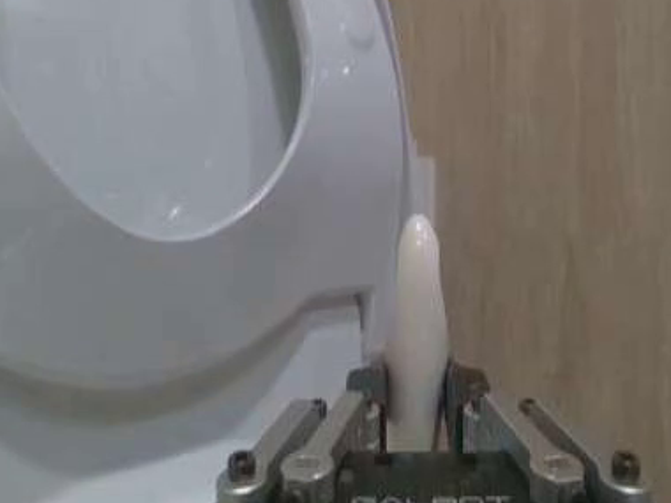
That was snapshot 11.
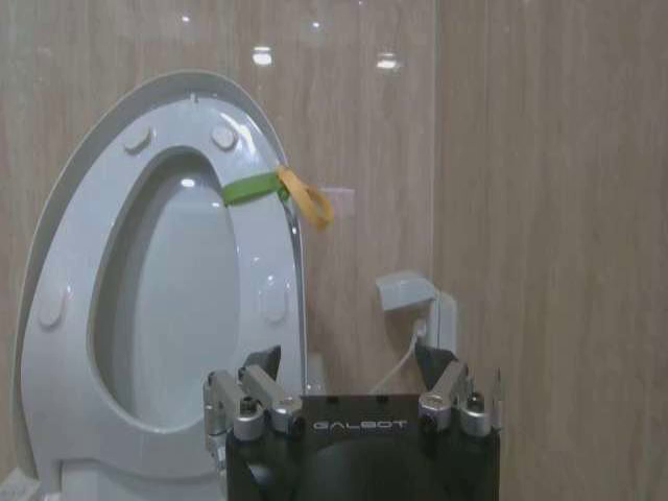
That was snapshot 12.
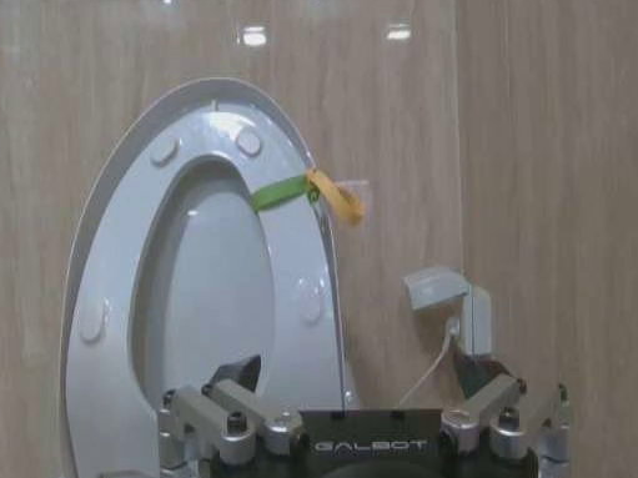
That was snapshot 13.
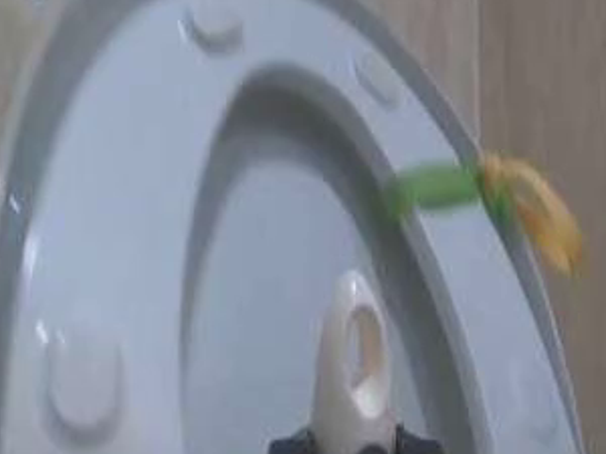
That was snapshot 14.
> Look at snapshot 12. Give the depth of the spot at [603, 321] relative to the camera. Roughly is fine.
0.33m
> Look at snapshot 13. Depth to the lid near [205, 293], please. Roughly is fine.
0.64m
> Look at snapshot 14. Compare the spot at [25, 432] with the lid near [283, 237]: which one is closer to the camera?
the spot at [25, 432]
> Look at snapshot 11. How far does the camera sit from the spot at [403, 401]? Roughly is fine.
0.20m
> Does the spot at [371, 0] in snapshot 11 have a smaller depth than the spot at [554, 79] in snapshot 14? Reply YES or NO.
YES
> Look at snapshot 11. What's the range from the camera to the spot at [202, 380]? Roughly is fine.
0.38m
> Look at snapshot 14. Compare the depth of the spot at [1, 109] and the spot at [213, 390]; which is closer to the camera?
the spot at [213, 390]
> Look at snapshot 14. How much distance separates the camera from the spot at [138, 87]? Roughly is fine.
0.39m
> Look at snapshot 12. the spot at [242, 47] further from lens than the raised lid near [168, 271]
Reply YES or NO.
YES
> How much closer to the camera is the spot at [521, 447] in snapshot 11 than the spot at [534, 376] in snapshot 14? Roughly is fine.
0.30m
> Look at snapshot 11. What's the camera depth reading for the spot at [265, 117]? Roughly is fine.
0.45m
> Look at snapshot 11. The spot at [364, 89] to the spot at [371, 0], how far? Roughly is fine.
0.07m
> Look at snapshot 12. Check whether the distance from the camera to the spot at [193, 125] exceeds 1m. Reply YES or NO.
NO
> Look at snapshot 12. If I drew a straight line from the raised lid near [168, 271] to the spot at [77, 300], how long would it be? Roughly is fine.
0.12m
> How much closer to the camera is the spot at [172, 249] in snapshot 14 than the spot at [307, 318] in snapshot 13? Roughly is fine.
0.20m
